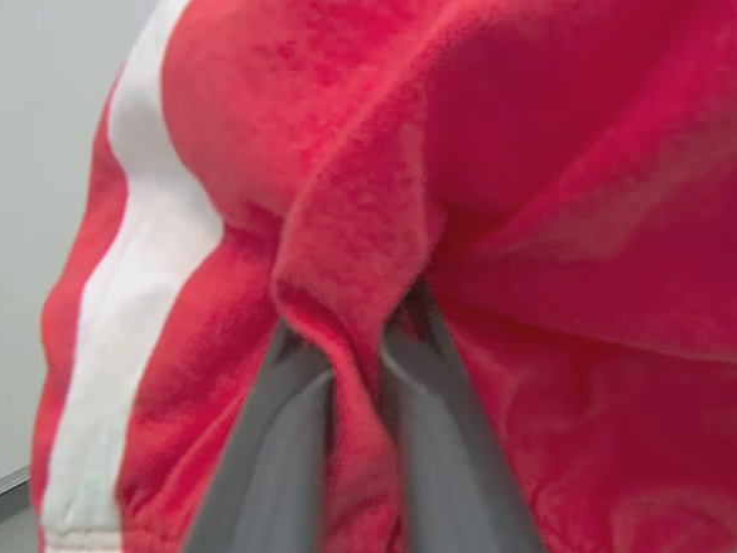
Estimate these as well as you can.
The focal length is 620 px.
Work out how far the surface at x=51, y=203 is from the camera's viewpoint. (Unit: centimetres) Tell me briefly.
Along the camera's viewing axis, the surface at x=51, y=203 is 59.8 cm out.
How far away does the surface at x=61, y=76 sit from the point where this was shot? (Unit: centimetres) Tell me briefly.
The distance from the camera to the surface at x=61, y=76 is 54.8 cm.
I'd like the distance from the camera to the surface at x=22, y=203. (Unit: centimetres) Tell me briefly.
The depth of the surface at x=22, y=203 is 58.4 cm.
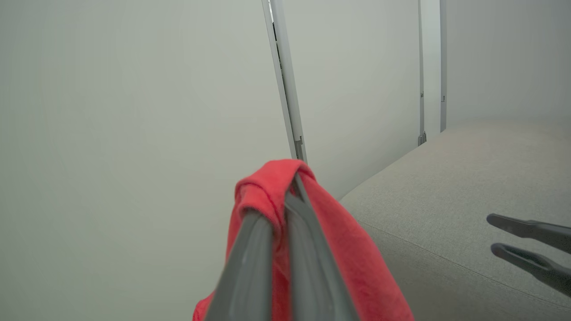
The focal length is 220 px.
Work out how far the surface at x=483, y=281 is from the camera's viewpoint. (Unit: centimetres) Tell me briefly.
Along the camera's viewing axis, the surface at x=483, y=281 is 35.5 cm out.
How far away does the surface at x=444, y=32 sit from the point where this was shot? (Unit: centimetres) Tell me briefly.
The distance from the camera to the surface at x=444, y=32 is 116.9 cm.
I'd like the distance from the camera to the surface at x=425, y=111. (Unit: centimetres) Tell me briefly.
The depth of the surface at x=425, y=111 is 144.4 cm.
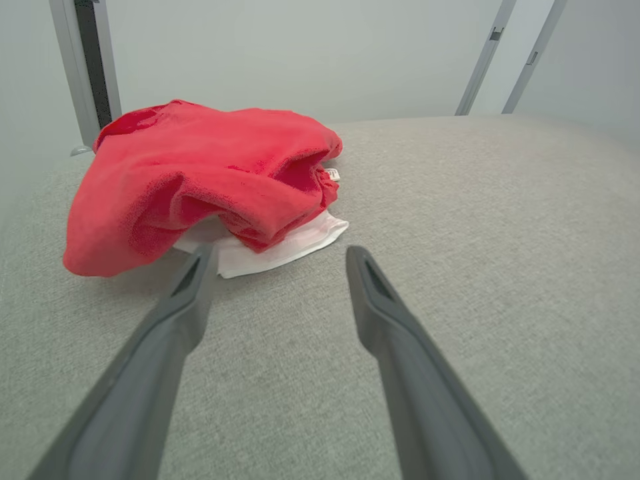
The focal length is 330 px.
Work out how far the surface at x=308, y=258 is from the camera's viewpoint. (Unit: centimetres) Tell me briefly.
Along the camera's viewing axis, the surface at x=308, y=258 is 21.7 cm out.
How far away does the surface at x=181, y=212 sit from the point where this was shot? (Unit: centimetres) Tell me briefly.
The distance from the camera to the surface at x=181, y=212 is 13.3 cm.
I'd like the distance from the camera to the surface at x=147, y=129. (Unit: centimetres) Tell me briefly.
The depth of the surface at x=147, y=129 is 21.9 cm.
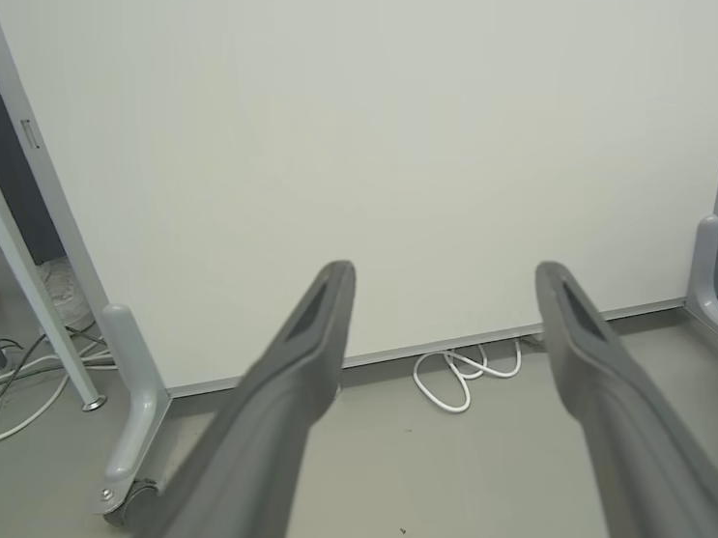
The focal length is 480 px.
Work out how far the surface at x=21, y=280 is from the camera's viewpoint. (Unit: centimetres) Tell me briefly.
Along the camera's viewing axis, the surface at x=21, y=280 is 87.5 cm out.
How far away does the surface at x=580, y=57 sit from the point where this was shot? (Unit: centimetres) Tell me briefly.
The distance from the camera to the surface at x=580, y=57 is 58.8 cm.
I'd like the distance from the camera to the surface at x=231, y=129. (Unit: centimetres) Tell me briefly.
The depth of the surface at x=231, y=129 is 64.7 cm.
